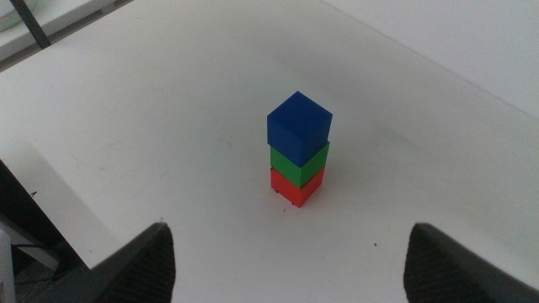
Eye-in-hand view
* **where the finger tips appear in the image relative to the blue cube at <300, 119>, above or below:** Below.
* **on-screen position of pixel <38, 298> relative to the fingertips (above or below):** Below.
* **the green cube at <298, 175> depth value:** 17.1 inches.
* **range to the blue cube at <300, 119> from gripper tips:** 11.1 inches.
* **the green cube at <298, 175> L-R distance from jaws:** Right by 1.0 inches.
